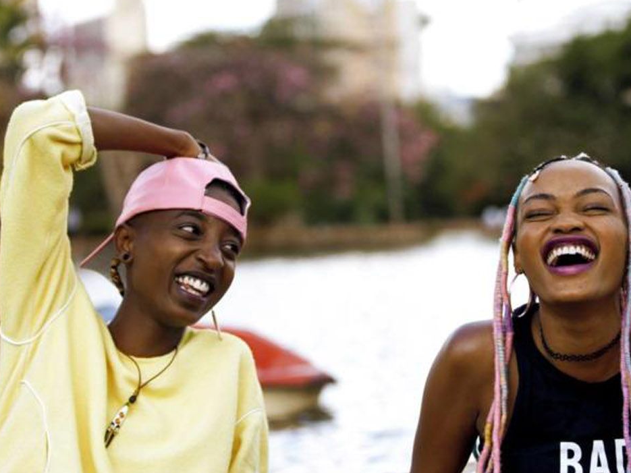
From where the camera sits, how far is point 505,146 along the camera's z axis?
50.7 m

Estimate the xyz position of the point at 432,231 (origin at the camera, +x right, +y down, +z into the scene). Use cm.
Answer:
(341, -16, 4926)

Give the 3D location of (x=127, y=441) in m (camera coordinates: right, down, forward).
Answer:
(-0.36, 0.39, 3.25)

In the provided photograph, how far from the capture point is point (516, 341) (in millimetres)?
3183

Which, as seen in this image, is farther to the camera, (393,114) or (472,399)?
(393,114)

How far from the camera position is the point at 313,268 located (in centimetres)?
2900

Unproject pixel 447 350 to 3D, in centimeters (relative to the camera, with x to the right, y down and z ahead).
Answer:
(25, 21, 318)

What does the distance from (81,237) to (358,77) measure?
32.9 meters

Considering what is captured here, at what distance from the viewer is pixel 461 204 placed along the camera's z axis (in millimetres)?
56923

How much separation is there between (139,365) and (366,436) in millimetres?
6283

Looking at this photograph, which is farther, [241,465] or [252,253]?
[252,253]

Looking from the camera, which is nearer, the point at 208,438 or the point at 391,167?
the point at 208,438

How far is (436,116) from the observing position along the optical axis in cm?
6519

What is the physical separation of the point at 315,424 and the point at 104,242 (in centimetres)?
641

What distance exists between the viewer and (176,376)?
3.33 metres

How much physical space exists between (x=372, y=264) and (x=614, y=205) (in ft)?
85.4

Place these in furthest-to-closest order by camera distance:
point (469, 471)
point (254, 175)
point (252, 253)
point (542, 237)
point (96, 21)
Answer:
1. point (96, 21)
2. point (254, 175)
3. point (252, 253)
4. point (469, 471)
5. point (542, 237)

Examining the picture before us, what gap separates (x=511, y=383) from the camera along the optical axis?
313cm

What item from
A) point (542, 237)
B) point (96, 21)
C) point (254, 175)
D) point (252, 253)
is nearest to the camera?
point (542, 237)

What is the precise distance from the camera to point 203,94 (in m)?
46.8

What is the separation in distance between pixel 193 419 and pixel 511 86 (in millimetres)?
49028

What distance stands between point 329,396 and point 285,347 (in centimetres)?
99

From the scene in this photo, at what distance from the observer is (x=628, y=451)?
3084mm
